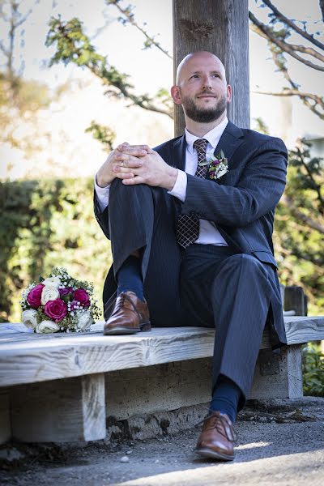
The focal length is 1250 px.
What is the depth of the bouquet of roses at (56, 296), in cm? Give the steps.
Opposite edges: (21, 310), (100, 310)
Physical size ≈ 34.0 cm
Apparent size = 100 − 21 = 79 px
Distance = focal length × physical size / apparent size = 1250 × 34.0 / 79 = 538.0 cm
